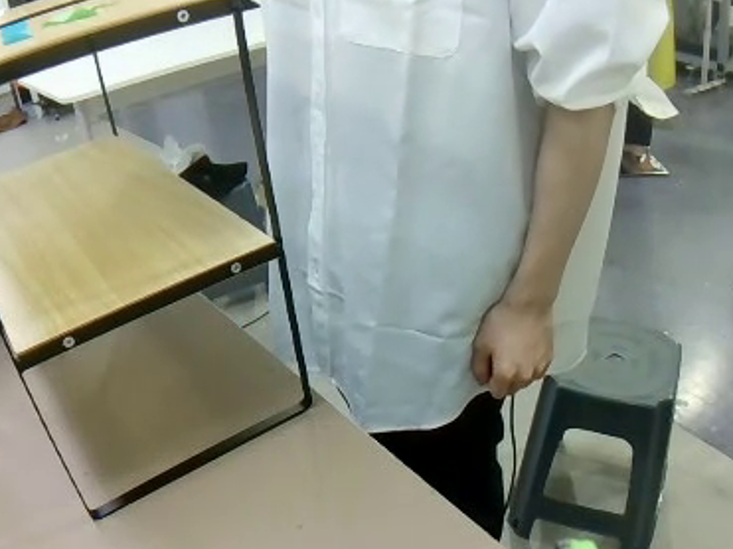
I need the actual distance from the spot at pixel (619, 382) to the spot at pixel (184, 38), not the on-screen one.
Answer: That's roughly 168 cm.
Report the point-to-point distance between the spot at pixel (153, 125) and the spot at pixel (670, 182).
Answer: approx 279 cm
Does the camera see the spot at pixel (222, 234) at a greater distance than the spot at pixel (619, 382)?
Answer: nope
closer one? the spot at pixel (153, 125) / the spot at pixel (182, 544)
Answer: The spot at pixel (182, 544) is closer to the camera.
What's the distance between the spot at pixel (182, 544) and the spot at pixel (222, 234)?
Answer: It comes to 23 cm.
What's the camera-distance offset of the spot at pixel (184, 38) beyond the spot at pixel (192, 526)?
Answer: The spot at pixel (184, 38) is farther by 167 cm.
